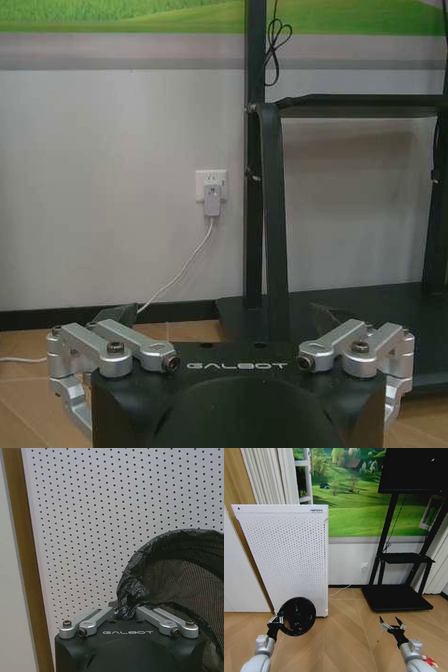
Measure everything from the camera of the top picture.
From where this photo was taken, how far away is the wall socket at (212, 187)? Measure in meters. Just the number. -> 0.952
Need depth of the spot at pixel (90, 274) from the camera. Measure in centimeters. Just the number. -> 98.8
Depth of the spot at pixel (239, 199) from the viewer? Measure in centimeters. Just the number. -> 100.5
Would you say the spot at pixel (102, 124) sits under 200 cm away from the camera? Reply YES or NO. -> YES
